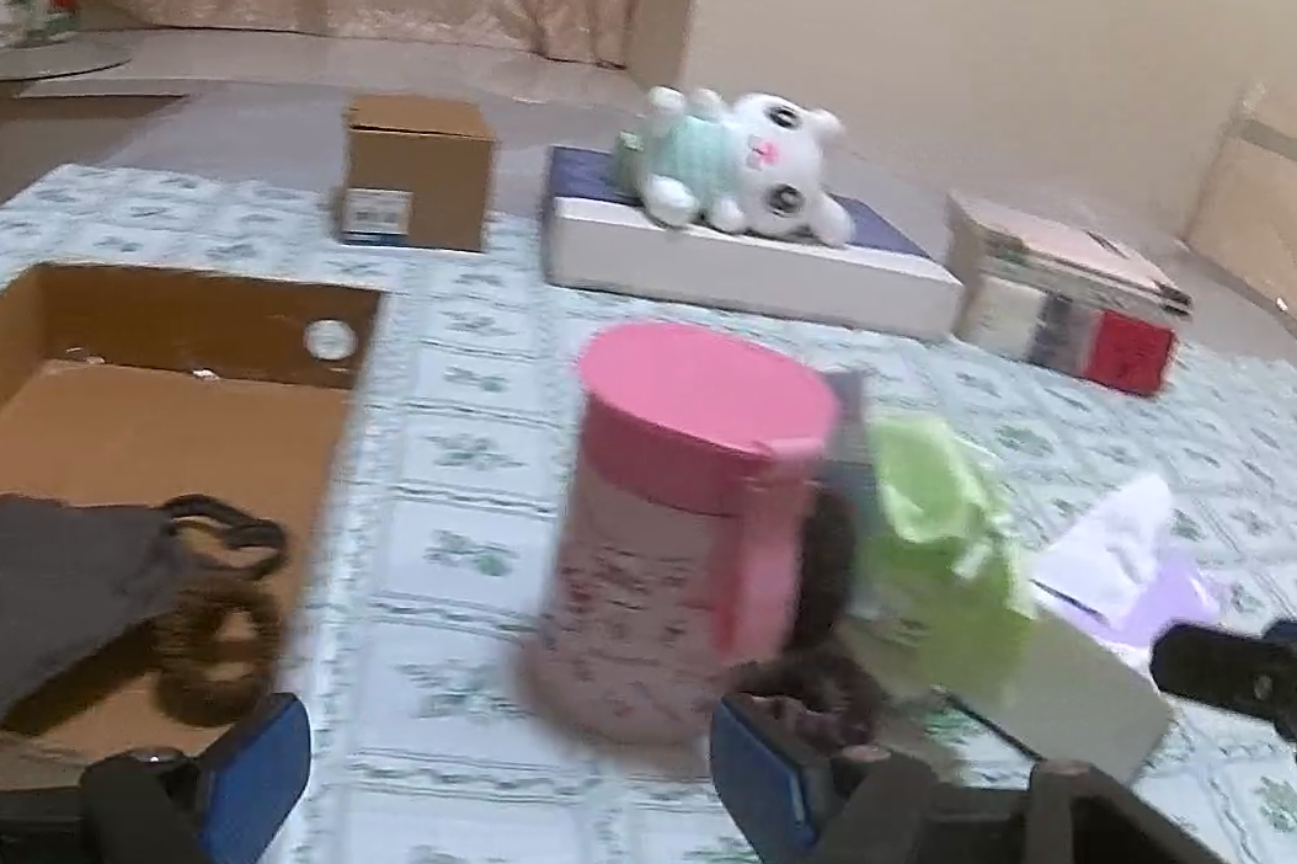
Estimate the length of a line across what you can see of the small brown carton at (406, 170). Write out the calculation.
True span ≈ 11.8 cm
Endpoints: (347, 166), (489, 176)
Span in the image = √((489 − 347)² + (176 − 166)²) = 142 px
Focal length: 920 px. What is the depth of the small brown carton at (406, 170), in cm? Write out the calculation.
Depth = focal length × true span / span in the image = 920 × 11.8 / 142 = 76.5 cm
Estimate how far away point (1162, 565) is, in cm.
35.2
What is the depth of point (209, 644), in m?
0.317
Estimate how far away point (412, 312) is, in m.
0.640
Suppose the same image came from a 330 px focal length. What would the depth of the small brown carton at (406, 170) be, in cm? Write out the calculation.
Depth = focal length × true span / span in the image = 330 × 11.8 / 142 = 27.4 cm
